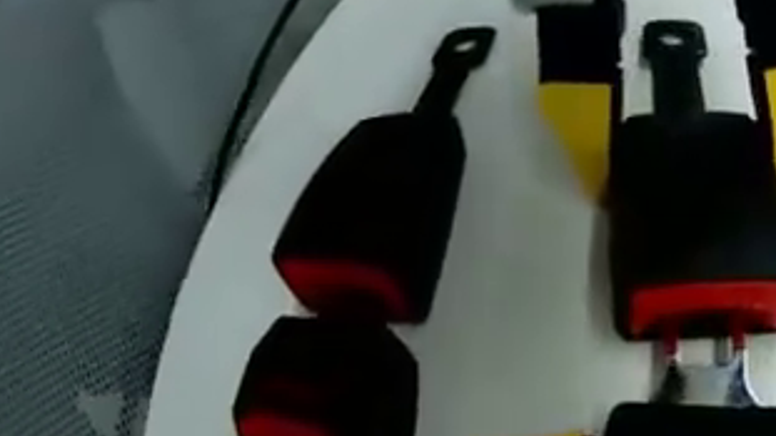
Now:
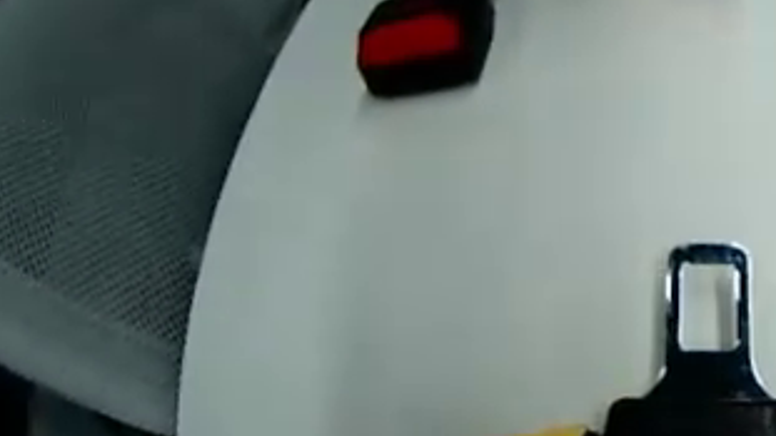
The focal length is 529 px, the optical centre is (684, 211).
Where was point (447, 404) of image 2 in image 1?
out of view
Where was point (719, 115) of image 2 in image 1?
out of view
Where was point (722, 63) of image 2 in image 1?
out of view
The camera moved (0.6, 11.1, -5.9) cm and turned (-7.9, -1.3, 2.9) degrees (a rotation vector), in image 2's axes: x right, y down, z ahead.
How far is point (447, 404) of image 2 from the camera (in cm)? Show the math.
Match in image 1: out of view, so can't triangulate
Depth by eye ~ 13.0 cm
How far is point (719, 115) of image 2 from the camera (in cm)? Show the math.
Match in image 1: out of view, so can't triangulate
Depth by eye ~ 17.7 cm
